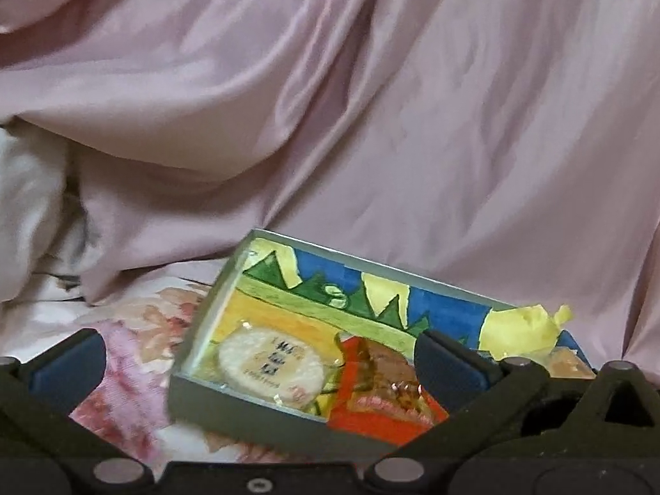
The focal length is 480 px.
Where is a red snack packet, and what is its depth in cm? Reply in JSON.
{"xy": [389, 408], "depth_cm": 26.1}
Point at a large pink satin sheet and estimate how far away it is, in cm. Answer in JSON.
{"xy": [383, 32], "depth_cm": 42.2}
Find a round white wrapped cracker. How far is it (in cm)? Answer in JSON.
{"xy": [271, 362], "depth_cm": 30.2}
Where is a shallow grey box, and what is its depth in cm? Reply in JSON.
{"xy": [247, 421], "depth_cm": 25.2}
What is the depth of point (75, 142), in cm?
36.1
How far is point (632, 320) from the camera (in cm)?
56.4
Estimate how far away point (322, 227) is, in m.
0.571
